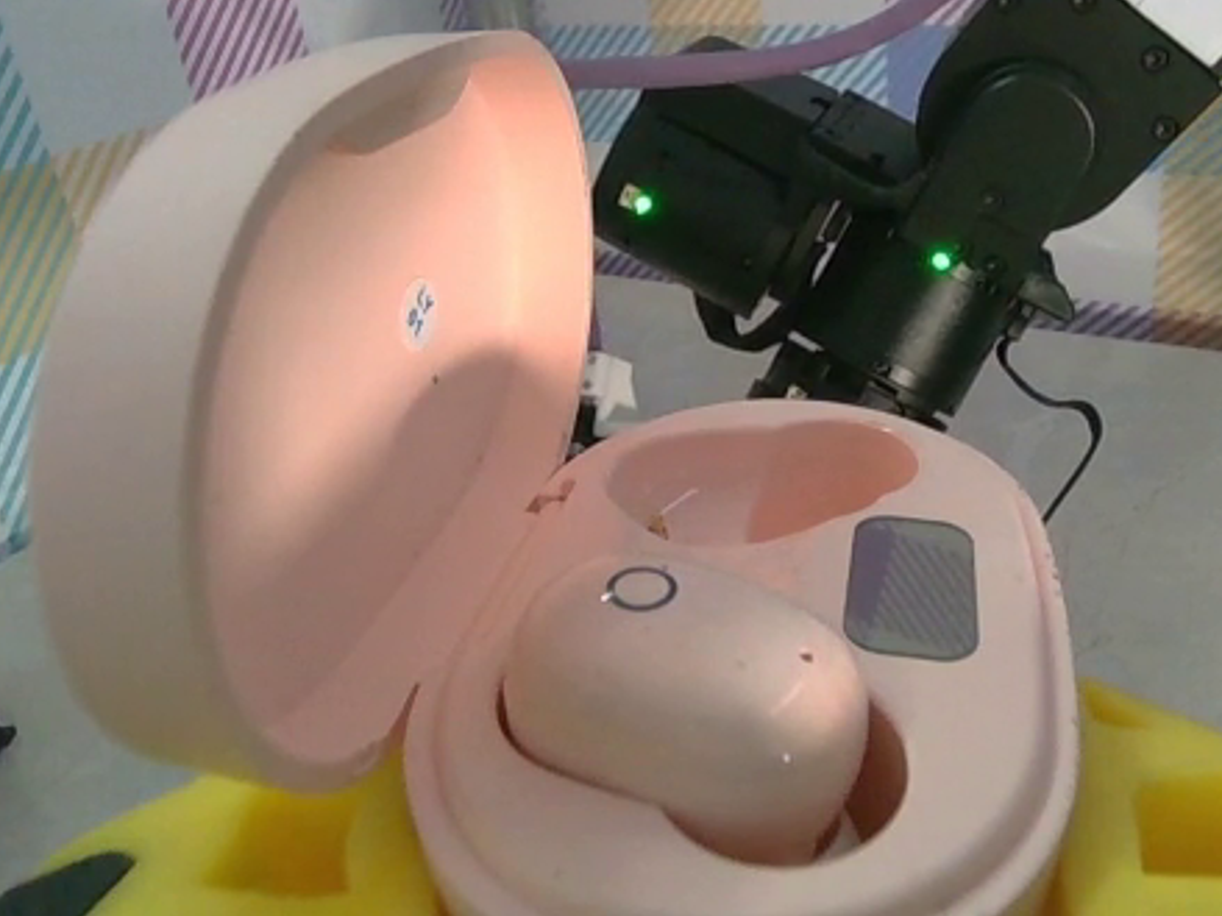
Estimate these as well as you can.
- what is distance of the pink earbud to the camera
- ~5.7 cm.
- what is distance of the pink oval plastic charging case to the camera
- ~6.6 cm.
- what is distance of the lid to the camera
- ~6.8 cm.
- Tell me the width of the pink earbud in the real world.
- ~1.3 cm.
- Kindly provide the distance between the pink oval plastic charging case at x=307, y=494 and the pink earbud at x=666, y=683.
- ~2.5 cm.
- The length of the pink earbud is what?
- ~2.0 cm.
